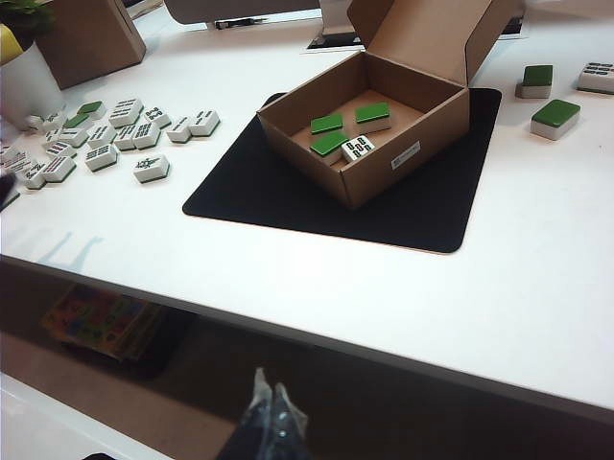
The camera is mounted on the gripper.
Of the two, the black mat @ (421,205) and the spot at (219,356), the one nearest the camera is the black mat @ (421,205).
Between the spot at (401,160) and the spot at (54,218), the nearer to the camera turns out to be the spot at (401,160).
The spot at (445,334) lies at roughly 37.0 centimeters from the camera.
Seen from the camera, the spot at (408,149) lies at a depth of 49.3 centimeters.
